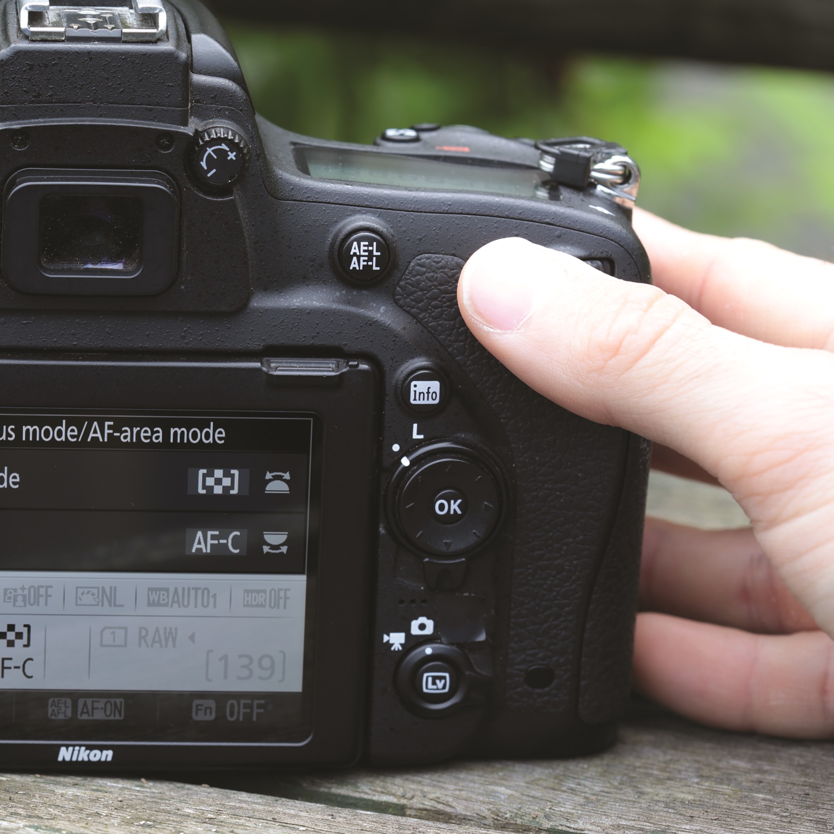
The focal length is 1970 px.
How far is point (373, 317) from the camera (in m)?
0.30
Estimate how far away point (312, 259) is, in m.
0.30
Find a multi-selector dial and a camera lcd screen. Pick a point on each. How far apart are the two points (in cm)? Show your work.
Multi-selector dial: at (446, 502), depth ~ 29.9 cm
Camera lcd screen: at (87, 577), depth ~ 29.9 cm
Offset across the image ~ 5.6 cm
Depth offset = 29.9 - 29.9 = 0.0 cm
Distance = sqrt(offset across the image**2 + depth offset**2) = sqrt(5.6**2 + 0.0**2) = 5.6 cm
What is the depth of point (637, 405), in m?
0.28
